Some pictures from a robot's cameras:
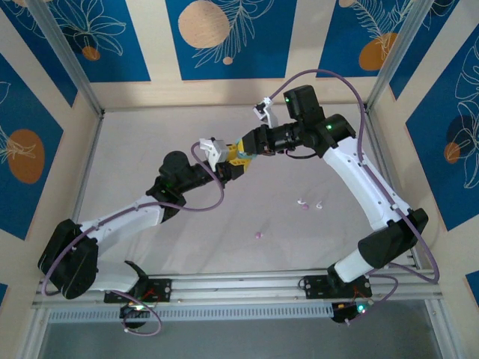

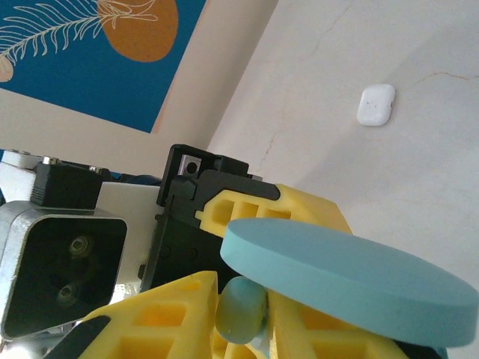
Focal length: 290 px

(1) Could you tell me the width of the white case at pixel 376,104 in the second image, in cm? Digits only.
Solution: 4.3
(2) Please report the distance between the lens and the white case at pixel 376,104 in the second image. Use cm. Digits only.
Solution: 40.5
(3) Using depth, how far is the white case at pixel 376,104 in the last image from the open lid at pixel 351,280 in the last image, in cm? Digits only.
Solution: 40.9
